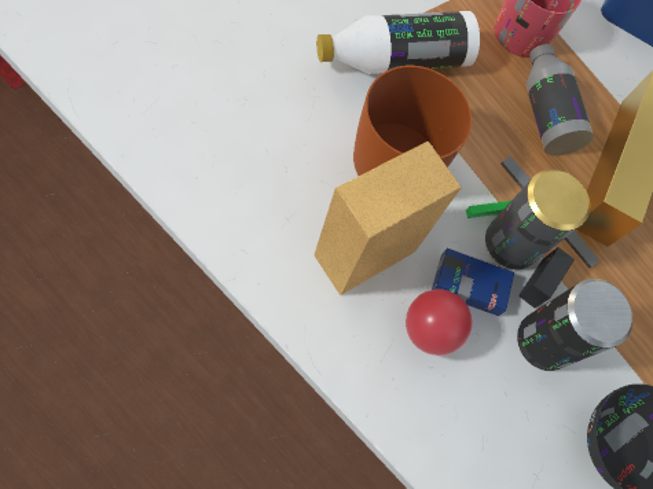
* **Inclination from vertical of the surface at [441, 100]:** 1°
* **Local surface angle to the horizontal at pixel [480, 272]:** 0°
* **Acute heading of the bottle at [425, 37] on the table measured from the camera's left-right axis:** 12°
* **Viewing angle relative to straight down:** 23°
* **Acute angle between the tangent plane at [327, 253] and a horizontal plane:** 90°
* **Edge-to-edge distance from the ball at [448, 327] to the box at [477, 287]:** 1.0 centimetres
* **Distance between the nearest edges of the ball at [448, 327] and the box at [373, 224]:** 4.7 centimetres
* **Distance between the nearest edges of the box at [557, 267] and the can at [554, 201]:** 0.6 centimetres
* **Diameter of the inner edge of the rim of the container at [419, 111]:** 10.7 centimetres
